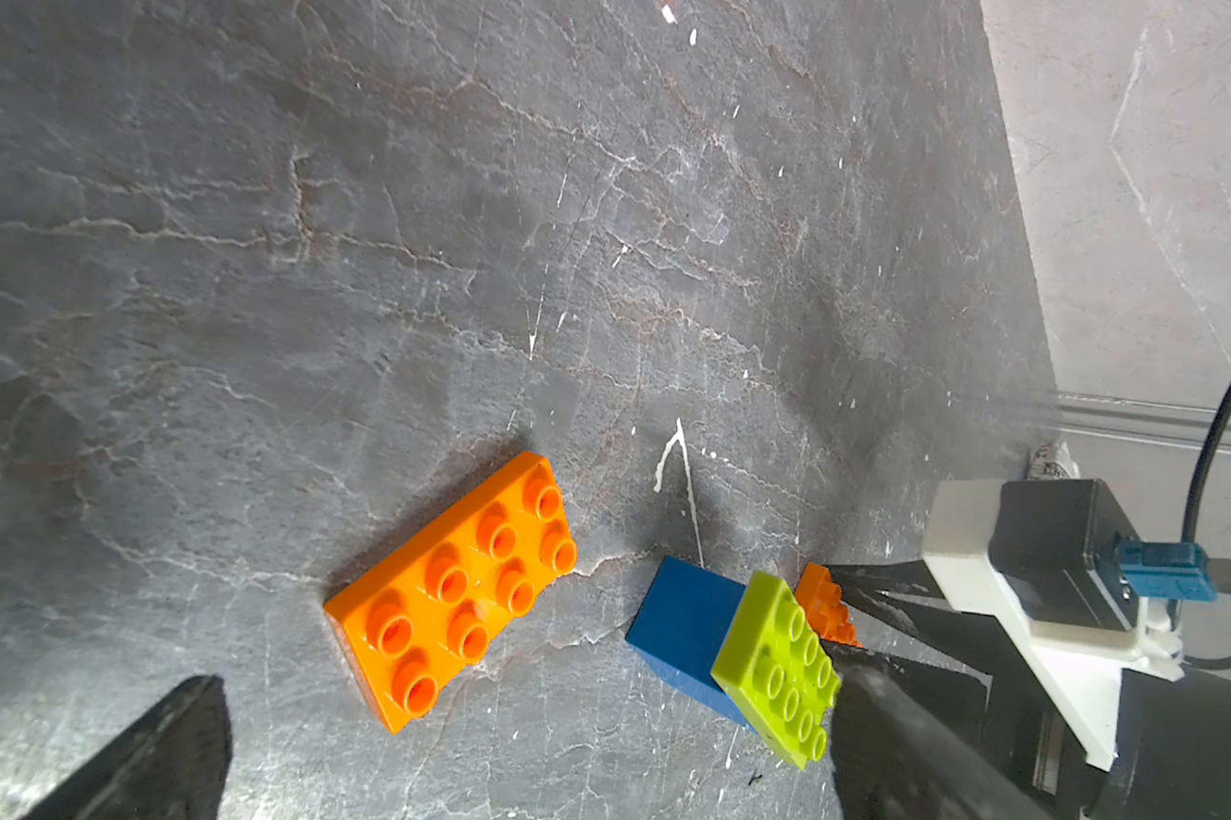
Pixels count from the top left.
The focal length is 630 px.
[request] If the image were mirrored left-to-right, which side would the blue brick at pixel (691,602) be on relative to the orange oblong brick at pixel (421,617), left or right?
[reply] Left
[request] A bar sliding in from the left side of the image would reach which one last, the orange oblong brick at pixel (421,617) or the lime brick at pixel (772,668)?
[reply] The lime brick
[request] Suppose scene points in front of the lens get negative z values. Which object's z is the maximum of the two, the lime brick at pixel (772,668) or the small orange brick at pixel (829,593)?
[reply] The lime brick
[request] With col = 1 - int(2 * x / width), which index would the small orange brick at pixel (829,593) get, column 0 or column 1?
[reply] Column 0
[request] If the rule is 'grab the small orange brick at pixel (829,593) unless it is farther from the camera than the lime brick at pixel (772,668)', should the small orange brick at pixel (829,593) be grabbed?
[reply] No
